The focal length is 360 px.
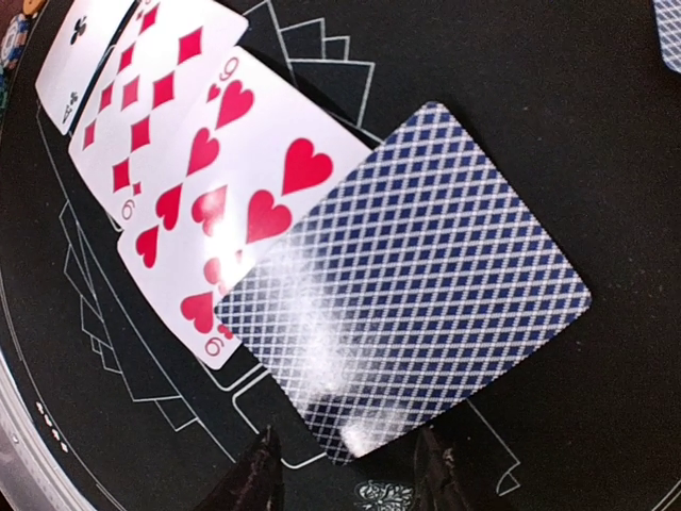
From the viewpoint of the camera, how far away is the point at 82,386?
0.474ft

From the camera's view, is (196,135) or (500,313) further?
(196,135)

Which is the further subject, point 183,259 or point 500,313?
point 183,259

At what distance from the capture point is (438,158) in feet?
0.259

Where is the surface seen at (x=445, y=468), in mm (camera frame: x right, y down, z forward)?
(24, 51, 73)

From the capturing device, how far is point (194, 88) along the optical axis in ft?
0.326

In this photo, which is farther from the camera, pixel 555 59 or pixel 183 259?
pixel 183 259

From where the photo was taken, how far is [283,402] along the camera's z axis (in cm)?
10.5

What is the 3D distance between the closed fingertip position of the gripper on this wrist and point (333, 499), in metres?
0.034

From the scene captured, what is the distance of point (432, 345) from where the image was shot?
0.276ft

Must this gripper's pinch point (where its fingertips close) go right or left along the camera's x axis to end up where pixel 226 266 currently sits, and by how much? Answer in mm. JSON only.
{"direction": "left", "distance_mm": 36}

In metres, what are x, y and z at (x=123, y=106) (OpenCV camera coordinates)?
(-0.082, -0.054, 0.108)

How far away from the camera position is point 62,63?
0.404ft

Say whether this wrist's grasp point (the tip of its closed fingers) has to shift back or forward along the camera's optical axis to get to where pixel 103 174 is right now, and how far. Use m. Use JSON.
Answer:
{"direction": "forward", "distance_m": 0.023}

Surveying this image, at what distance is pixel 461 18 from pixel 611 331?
0.088 m

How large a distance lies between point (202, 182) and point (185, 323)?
0.046m

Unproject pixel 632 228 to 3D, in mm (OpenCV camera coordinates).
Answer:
(71, -6, 69)

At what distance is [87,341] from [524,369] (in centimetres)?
17.5

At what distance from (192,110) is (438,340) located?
98 millimetres

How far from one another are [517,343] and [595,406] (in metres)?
0.034

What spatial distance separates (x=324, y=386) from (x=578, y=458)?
0.079 m

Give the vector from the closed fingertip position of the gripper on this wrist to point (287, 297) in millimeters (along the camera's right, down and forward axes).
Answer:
(-17, -43, 3)

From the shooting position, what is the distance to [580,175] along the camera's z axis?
7.2cm

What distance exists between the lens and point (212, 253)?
0.101 meters

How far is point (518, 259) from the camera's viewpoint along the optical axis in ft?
0.253
